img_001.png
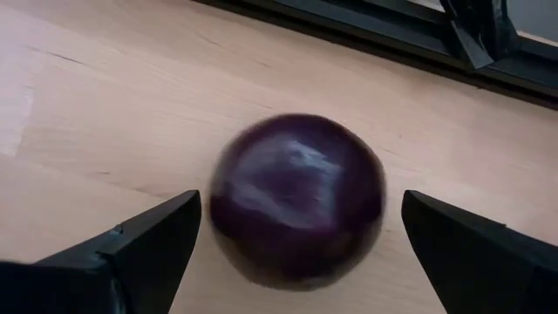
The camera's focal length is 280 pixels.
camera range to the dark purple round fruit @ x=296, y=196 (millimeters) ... 89
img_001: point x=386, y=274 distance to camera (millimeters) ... 137
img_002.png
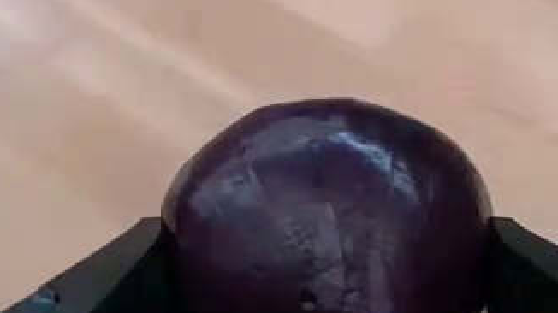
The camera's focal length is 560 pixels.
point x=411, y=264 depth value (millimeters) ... 85
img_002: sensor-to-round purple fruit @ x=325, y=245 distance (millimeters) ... 85
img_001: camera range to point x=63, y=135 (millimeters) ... 140
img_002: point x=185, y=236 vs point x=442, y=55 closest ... point x=185, y=236
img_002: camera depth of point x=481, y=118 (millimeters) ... 262
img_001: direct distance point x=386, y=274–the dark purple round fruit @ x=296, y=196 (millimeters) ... 81
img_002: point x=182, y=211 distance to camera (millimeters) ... 96
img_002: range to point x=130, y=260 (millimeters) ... 83
